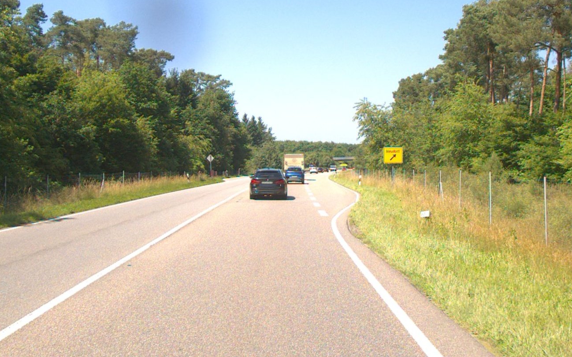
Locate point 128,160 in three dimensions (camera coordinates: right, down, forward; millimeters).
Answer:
(-13197, -1395, 59769)

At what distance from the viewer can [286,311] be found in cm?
770

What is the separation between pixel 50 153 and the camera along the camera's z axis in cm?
4813

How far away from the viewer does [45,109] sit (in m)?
50.4

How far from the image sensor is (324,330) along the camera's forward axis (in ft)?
22.4

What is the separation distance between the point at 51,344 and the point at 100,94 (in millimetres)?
51539

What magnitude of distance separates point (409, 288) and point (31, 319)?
4655mm

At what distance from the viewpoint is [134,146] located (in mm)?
58326

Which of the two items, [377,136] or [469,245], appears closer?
[469,245]

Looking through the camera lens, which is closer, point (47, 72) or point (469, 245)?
point (469, 245)

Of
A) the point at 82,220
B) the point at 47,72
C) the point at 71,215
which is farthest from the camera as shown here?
the point at 47,72

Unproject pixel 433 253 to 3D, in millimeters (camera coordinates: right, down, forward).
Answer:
(2536, 1231, 12233)

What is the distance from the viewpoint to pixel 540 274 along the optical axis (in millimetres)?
10503

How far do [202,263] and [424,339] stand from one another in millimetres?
5543

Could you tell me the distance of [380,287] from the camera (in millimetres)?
9325

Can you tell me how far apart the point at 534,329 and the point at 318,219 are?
15.3m

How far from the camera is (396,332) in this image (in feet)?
22.3

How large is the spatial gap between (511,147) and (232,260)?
50513 mm

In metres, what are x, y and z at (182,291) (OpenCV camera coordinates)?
(-1.28, 1.33, 8.81)

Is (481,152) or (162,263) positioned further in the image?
(481,152)

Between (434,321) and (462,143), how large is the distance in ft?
215

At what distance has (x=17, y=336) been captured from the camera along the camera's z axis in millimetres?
6434

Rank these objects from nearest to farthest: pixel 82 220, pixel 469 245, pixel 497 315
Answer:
1. pixel 497 315
2. pixel 469 245
3. pixel 82 220
